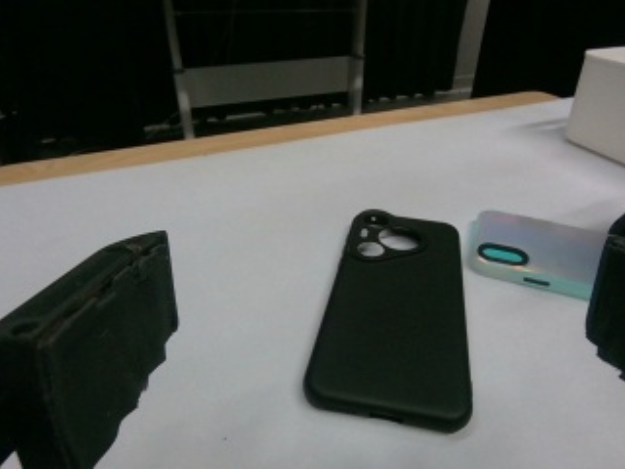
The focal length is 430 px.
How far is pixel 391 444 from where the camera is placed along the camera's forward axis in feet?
0.587

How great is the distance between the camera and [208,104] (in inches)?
68.09

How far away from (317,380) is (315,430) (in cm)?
2.1

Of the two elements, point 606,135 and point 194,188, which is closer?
point 194,188

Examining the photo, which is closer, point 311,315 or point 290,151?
point 311,315

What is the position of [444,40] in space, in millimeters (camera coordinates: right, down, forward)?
(794, -1170, 2496)

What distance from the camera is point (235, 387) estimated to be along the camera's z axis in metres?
0.205

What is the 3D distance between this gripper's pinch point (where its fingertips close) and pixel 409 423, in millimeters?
105

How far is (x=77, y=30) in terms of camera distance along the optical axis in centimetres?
148.0

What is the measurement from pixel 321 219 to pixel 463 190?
13.7 centimetres

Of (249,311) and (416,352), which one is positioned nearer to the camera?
(416,352)

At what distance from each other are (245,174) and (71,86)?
156.6 cm

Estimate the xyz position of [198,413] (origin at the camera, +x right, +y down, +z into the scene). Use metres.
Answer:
(-0.051, 0.080, 0.193)

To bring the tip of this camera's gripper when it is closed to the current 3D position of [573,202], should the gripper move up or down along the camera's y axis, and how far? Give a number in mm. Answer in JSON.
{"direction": "up", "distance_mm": 36}

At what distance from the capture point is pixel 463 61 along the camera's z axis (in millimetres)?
2664

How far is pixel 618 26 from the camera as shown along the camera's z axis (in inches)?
40.87

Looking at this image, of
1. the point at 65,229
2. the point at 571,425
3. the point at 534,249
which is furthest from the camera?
the point at 65,229

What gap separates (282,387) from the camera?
204 mm

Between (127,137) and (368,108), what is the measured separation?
135.5cm

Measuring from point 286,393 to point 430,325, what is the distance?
82 millimetres

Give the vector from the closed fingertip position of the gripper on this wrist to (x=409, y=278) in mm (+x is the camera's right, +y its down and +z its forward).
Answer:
(41, 19, 142)

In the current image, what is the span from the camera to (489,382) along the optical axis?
204mm

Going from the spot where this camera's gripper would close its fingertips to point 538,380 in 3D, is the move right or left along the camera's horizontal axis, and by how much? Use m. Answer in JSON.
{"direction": "right", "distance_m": 0.096}

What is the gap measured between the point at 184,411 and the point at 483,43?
163.8 centimetres

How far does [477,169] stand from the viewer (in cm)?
40.6

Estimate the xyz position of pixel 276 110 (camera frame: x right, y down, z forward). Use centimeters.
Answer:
(-18.8, -65.9, 227.3)

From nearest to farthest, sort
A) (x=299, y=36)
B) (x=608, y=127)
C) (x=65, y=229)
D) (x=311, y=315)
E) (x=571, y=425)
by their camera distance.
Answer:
(x=571, y=425)
(x=311, y=315)
(x=65, y=229)
(x=608, y=127)
(x=299, y=36)
